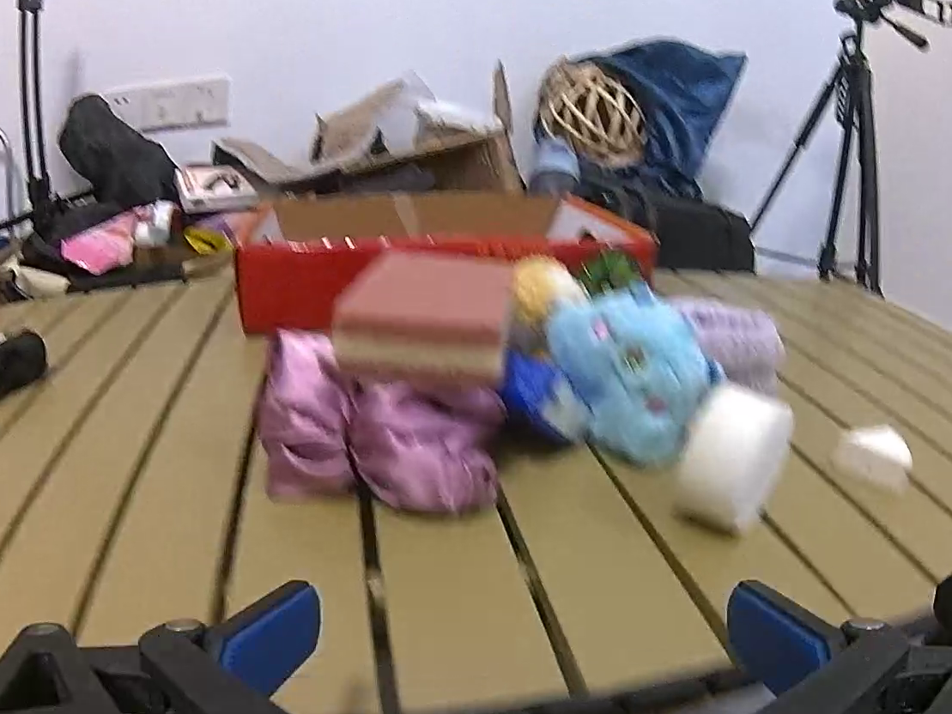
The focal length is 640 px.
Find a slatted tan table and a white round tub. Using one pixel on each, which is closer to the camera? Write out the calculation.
Slatted tan table: at (101, 473), depth ≈ 28.0 cm
White round tub: at (736, 460), depth ≈ 24.9 cm
Compare the depths: 24.9 < 28.0
Answer: white round tub
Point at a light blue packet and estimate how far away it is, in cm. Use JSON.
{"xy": [629, 374], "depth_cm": 30.5}
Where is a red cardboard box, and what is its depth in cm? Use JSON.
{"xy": [289, 289], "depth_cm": 44.1}
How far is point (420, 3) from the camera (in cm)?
98.4
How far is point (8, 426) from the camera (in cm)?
31.3
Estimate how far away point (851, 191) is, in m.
1.301
